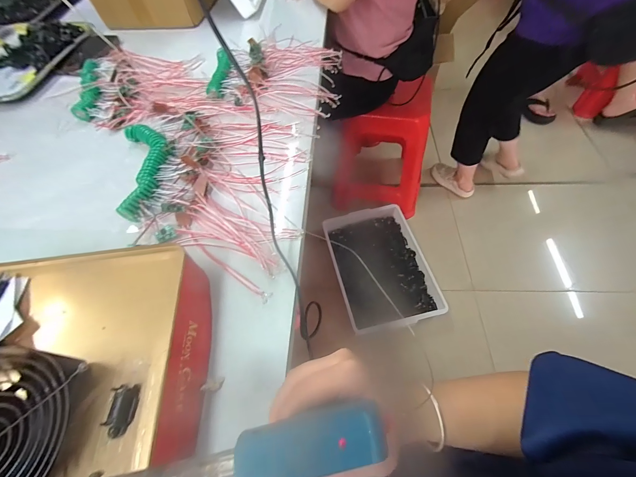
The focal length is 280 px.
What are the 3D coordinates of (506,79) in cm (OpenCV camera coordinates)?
(62.9, -53.0, 93.7)

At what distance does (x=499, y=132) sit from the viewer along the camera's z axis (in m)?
1.09

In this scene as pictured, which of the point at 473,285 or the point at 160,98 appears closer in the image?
the point at 160,98

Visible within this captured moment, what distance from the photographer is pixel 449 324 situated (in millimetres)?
1032

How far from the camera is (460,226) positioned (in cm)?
123.4

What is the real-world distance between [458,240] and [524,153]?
971 mm

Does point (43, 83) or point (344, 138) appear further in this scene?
point (344, 138)

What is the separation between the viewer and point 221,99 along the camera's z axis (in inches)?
21.92

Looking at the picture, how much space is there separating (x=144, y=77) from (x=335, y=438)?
2.421 feet

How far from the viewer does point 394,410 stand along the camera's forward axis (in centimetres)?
90.0

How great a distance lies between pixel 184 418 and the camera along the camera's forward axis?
25.0 centimetres

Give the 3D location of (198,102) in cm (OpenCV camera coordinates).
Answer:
(-22.9, -26.2, 54.2)

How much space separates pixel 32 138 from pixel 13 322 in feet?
1.50

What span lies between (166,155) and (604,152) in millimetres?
2048

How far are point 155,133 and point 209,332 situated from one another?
366 mm

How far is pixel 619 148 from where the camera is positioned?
1.45 m

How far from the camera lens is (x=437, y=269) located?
1.16m

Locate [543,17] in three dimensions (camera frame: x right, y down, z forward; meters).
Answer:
(0.557, -0.545, 0.693)

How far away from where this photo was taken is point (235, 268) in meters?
0.36

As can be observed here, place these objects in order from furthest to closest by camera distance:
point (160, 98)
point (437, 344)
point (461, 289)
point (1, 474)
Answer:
point (461, 289)
point (437, 344)
point (160, 98)
point (1, 474)

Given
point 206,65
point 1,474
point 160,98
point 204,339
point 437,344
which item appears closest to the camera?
point 1,474

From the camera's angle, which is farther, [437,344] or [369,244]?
[369,244]

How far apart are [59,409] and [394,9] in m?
0.98
